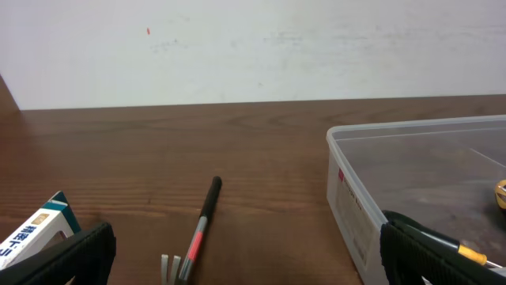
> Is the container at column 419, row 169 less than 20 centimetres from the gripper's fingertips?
No
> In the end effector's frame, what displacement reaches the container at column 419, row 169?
23.3 centimetres right, 11.9 centimetres down, 23.6 centimetres forward
